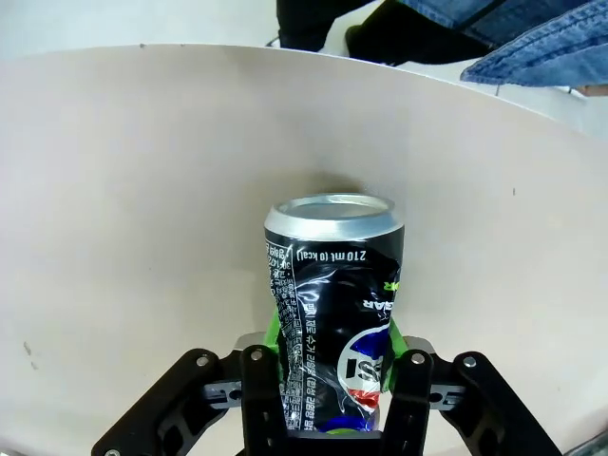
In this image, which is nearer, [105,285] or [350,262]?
[350,262]

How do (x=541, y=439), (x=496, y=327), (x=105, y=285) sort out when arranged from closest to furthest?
(x=541, y=439) → (x=105, y=285) → (x=496, y=327)

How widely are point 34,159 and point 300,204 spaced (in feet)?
0.44

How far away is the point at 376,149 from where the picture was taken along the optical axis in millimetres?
147

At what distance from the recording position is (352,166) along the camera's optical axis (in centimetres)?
14.8

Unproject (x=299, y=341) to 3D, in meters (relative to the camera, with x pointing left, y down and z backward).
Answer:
(0.002, 0.038, -0.116)

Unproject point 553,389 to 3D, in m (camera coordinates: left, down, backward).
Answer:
(-0.214, 0.135, -0.219)

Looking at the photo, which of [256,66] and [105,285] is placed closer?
[256,66]

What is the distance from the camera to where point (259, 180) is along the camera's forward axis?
0.15m

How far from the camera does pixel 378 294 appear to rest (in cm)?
11.1

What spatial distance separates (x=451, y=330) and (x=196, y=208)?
0.500ft

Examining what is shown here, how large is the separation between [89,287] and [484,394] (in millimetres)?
178

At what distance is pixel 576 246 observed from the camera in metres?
0.18

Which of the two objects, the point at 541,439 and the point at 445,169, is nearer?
the point at 541,439

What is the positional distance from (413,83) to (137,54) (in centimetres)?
12.3

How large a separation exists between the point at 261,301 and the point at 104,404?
13.1cm

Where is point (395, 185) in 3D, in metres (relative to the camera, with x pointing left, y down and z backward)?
(-0.042, -0.022, -0.153)

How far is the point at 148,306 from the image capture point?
0.16 m

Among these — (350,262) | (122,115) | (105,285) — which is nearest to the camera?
(350,262)

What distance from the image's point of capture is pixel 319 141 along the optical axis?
144mm

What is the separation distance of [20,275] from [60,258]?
0.116ft

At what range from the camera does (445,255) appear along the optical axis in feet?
0.55

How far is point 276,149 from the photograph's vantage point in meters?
0.14
